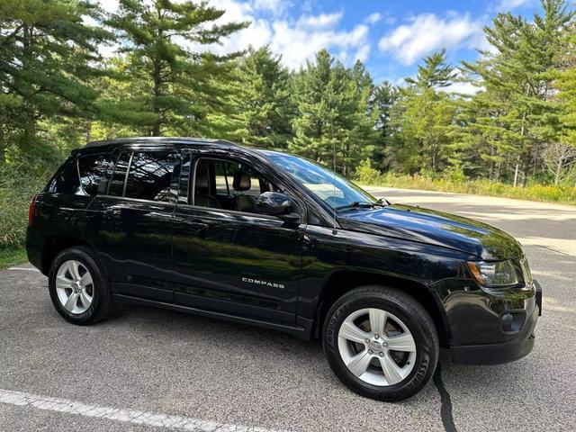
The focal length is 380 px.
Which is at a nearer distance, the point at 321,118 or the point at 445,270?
the point at 445,270

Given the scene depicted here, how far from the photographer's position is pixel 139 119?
15469 mm

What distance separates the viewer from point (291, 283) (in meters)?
2.87

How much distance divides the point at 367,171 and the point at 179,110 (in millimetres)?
23898

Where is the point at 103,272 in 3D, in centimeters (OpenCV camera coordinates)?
(-176, 54, 361)

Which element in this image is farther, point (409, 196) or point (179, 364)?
point (409, 196)

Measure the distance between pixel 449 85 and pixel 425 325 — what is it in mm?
52296

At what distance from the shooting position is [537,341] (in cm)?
362

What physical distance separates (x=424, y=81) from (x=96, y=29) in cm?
4356

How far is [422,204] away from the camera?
15898 millimetres

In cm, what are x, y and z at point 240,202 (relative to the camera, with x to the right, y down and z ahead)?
(-42, -12, 335)

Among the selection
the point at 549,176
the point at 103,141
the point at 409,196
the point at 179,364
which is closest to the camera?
the point at 179,364

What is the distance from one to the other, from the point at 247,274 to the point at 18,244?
238 inches

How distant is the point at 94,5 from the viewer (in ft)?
51.0

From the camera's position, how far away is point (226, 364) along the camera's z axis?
307cm

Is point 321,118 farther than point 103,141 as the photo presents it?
Yes

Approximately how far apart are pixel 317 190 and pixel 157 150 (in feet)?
5.16

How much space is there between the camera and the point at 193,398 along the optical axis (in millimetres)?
2596

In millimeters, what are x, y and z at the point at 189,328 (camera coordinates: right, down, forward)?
(-980, 1114, 3744)

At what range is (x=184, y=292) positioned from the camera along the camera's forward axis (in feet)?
10.7

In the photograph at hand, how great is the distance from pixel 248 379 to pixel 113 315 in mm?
1924

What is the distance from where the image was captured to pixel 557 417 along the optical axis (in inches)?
97.4

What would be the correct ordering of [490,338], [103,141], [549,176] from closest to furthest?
[490,338]
[103,141]
[549,176]
